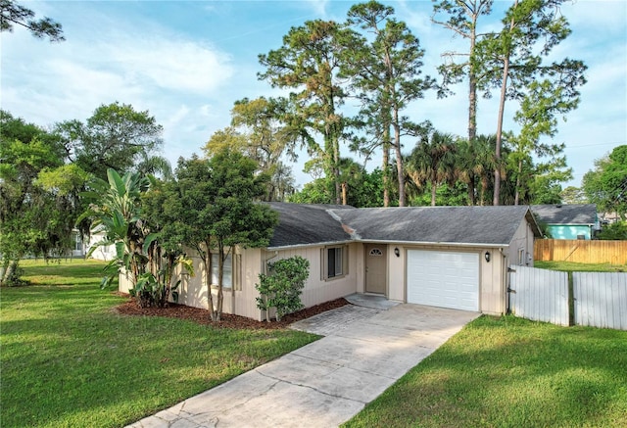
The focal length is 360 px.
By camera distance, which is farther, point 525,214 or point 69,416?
point 525,214

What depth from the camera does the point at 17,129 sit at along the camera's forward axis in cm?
1566

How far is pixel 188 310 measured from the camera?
11.0m

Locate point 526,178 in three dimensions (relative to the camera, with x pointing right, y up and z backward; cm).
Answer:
(1373, 227, -2334)

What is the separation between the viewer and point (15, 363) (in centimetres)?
683

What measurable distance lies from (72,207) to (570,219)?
1372 inches

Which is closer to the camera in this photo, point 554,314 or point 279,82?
point 554,314

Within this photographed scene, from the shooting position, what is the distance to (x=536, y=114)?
2189cm

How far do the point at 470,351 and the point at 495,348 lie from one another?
575 mm

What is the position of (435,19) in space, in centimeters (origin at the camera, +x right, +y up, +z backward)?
(878, 1404, -2608)

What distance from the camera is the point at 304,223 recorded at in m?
12.5

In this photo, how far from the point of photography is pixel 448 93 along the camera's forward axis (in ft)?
87.5

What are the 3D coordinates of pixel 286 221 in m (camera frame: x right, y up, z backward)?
(-0.90, -0.26, -12.04)

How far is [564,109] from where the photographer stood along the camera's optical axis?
2167 cm

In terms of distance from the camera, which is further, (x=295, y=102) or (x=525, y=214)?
(x=295, y=102)

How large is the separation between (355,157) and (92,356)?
21.6 meters

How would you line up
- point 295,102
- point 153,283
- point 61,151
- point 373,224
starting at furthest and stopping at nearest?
point 295,102 → point 61,151 → point 373,224 → point 153,283

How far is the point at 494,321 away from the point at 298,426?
6.86 meters

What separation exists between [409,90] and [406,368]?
2268 cm

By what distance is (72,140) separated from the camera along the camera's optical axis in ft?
58.0

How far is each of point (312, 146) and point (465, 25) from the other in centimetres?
1373

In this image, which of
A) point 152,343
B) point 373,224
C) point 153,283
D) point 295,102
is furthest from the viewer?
point 295,102

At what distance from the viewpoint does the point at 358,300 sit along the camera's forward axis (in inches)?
484
